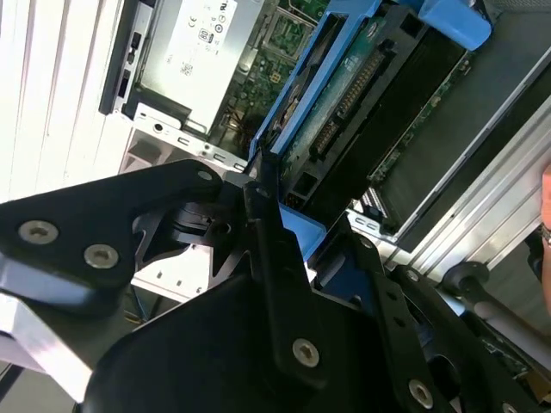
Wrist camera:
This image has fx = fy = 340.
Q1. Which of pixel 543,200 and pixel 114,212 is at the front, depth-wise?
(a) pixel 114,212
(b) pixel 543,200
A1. a

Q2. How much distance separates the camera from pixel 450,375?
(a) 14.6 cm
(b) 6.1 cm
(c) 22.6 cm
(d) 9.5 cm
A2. d

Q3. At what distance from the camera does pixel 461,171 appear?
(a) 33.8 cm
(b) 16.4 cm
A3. a

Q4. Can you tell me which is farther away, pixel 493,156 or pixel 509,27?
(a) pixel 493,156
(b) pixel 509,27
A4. b

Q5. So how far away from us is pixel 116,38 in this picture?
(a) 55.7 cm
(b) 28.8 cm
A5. b

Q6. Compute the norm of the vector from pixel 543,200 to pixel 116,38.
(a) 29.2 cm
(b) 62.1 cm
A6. b

